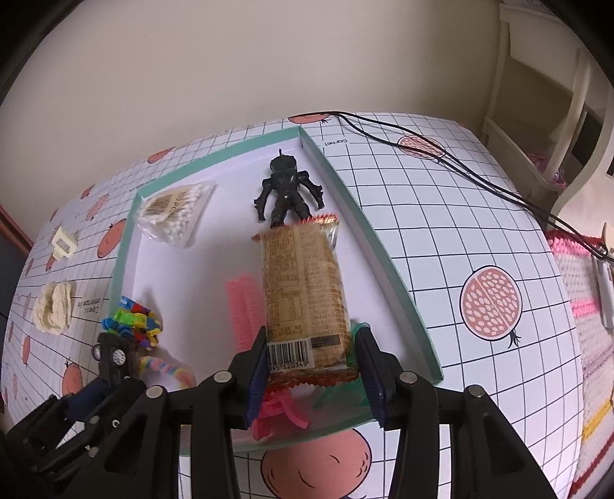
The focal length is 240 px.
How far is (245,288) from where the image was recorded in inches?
5.85

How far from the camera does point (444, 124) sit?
0.282 meters

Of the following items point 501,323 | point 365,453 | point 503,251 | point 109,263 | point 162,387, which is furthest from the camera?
point 109,263

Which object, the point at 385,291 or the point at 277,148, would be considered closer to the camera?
the point at 385,291

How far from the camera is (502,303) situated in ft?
0.469

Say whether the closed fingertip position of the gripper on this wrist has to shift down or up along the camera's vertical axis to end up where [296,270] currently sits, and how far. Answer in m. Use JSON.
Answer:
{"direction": "up", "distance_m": 0.037}

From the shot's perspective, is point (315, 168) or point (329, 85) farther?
point (329, 85)

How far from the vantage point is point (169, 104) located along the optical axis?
300 mm

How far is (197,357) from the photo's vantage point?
0.151 meters

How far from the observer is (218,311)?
16.8 cm

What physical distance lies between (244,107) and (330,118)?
15.7cm

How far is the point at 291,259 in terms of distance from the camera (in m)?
0.120

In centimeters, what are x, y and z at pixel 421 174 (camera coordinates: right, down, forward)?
(12.0, -10.6, 22.2)

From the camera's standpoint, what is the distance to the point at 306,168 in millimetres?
238

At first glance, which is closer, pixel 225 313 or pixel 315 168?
pixel 225 313

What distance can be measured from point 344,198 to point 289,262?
95 mm

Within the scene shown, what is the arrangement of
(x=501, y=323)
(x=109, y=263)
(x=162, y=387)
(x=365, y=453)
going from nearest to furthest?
1. (x=162, y=387)
2. (x=365, y=453)
3. (x=501, y=323)
4. (x=109, y=263)

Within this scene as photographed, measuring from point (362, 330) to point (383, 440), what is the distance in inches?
3.12

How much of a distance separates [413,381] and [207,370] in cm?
13.6

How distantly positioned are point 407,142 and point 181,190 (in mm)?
275

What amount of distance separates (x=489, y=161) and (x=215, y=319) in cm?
37.5

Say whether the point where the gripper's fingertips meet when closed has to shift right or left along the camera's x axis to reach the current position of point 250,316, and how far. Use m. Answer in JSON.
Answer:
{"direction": "left", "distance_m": 0.038}

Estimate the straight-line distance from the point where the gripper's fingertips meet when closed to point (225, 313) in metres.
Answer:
0.075

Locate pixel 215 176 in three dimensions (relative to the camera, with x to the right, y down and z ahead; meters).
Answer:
(-0.117, -0.115, 0.255)

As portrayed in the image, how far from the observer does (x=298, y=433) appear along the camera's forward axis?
11.3 centimetres

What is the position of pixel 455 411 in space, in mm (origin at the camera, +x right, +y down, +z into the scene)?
(51, 49, 61)

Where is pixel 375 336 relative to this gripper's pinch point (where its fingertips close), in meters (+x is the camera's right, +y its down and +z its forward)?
(0.041, 0.006, 0.018)
